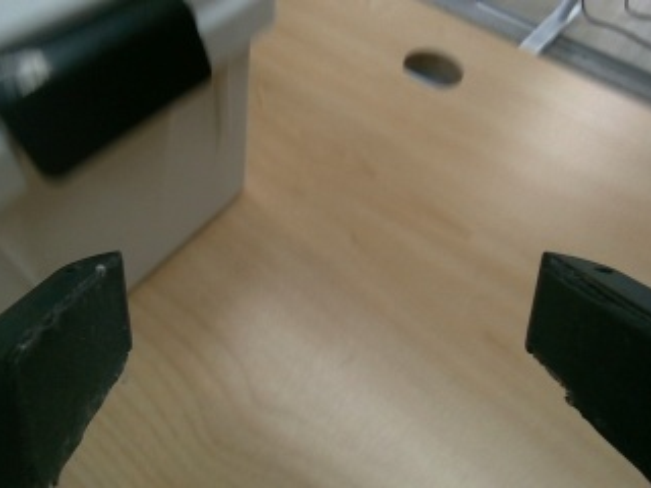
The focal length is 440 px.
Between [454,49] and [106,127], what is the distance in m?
0.326

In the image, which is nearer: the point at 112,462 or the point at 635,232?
the point at 112,462

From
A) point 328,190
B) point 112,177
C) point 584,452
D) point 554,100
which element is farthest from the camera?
point 554,100

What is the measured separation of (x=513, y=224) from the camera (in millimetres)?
286

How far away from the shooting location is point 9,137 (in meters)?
0.115

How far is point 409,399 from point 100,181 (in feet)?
0.557

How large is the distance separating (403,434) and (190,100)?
0.579ft

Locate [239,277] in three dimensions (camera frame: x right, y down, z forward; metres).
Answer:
(-0.047, 0.018, 0.238)

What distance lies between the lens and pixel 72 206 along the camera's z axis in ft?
0.511

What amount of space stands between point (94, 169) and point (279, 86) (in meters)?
0.198

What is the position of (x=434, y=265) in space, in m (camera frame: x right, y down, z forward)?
(0.062, 0.012, 0.261)

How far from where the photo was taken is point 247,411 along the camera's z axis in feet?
0.667

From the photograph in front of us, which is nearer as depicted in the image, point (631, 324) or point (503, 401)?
point (631, 324)

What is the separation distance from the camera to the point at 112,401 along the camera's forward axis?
0.642 ft

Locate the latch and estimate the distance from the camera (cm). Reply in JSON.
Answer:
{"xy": [96, 84], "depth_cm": 12.2}

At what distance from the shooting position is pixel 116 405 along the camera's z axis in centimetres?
19.5

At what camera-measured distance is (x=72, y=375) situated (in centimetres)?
6.6

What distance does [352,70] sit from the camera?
34.5 centimetres
